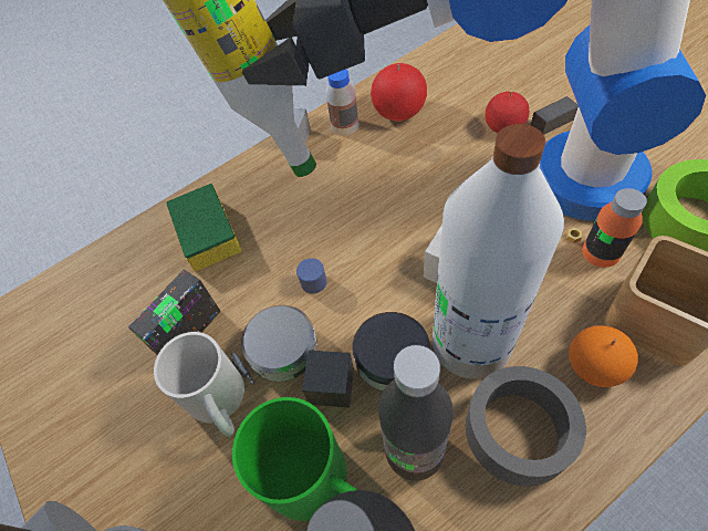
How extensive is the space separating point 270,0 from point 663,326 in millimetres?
2096

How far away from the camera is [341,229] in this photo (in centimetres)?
69.8

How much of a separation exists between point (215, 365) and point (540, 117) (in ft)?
1.820

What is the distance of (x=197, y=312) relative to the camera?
23.76 inches

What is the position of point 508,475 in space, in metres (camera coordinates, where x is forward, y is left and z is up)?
(0.489, -0.143, -0.196)

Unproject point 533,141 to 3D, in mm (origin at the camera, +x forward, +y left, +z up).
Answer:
(333, -113, 79)

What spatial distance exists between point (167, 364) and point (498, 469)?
0.348 meters

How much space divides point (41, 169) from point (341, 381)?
1.652 meters

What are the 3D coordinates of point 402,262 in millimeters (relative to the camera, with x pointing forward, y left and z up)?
(661, -61, 3)

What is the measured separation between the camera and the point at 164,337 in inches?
22.51

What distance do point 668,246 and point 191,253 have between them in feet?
1.784

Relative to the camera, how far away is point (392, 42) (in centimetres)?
190.1

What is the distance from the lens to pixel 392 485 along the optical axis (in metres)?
0.520

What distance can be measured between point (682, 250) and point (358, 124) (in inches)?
18.31

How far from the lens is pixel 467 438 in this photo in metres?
0.535

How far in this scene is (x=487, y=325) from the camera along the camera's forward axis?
1.510 ft

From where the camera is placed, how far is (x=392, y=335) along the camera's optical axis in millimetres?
569

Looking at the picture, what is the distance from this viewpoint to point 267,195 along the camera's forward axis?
2.441ft
